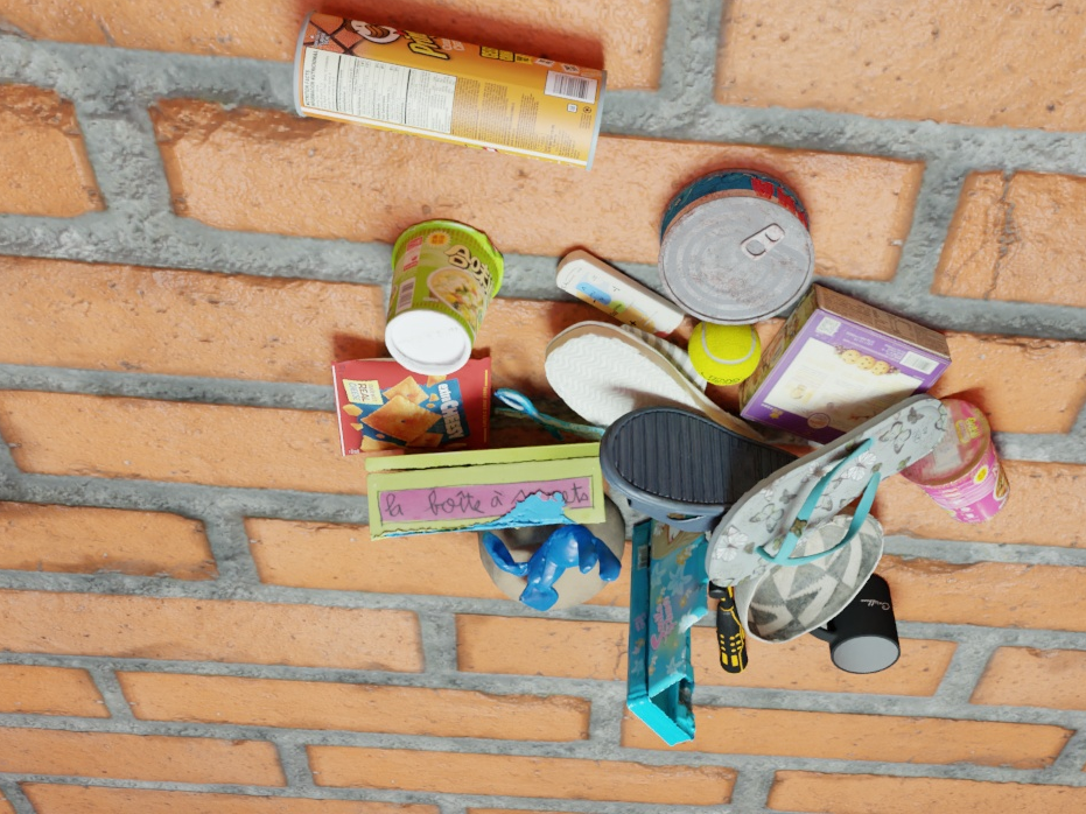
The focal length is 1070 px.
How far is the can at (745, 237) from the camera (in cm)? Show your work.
Opposite edges: (736, 168), (735, 325)
Actual size ≈ 13.2 cm
Size in pixels = √((736 - 735)² + (325 - 168)²) = 157 px
Depth = focal length × actual size / size in pixels = 1070 × 13.2 / 157 = 90.0 cm
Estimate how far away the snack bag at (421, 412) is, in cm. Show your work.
Opposite edges: (334, 404), (491, 396)
Actual size ≈ 15.1 cm
Size in pixels = √((491 - 334)² + (404 - 396)²) = 157 px
Depth = focal length × actual size / size in pixels = 1070 × 15.1 / 157 = 102.9 cm
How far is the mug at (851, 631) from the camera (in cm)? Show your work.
Opposite edges: (831, 661), (892, 604)
Actual size ≈ 9.5 cm
Size in pixels = √((892 - 831)² + (661 - 604)²) = 83 px
Depth = focal length × actual size / size in pixels = 1070 × 9.5 / 83 = 122.5 cm
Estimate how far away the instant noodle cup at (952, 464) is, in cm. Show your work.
Opposite edges: (983, 412), (932, 500)
Actual size ≈ 10.0 cm
Size in pixels = √((983 - 932)² + (500 - 412)²) = 102 px
Depth = focal length × actual size / size in pixels = 1070 × 10.0 / 102 = 104.9 cm
